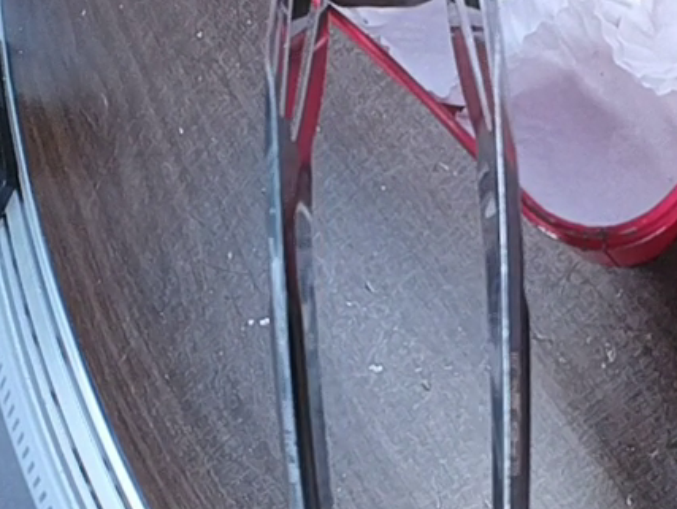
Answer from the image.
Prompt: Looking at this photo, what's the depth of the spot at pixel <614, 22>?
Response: 11.9cm.

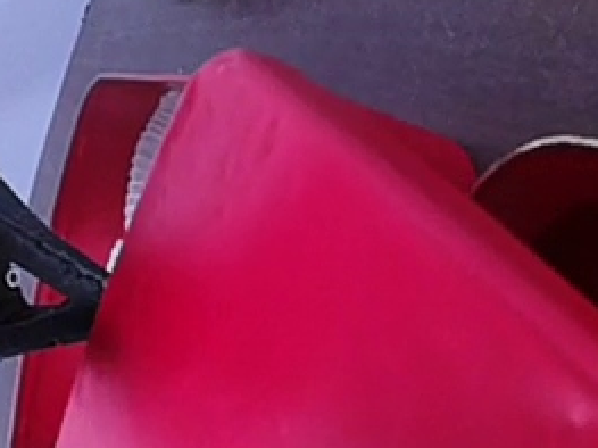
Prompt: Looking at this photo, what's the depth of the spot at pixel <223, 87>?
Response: 17.0cm.

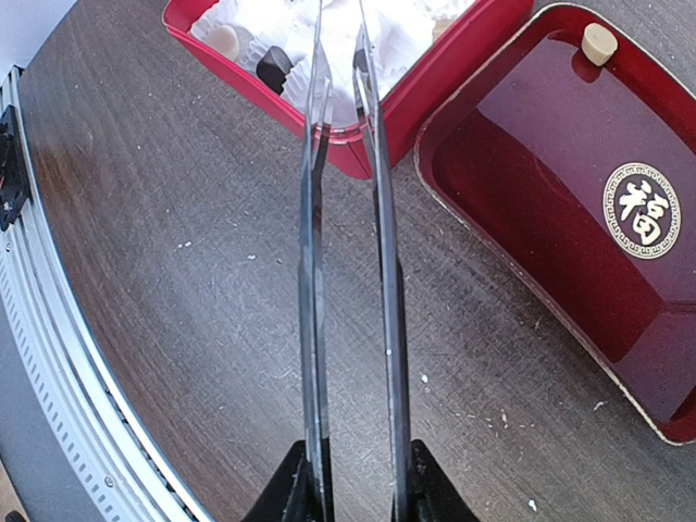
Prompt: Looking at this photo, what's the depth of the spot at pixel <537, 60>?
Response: 18.4cm.

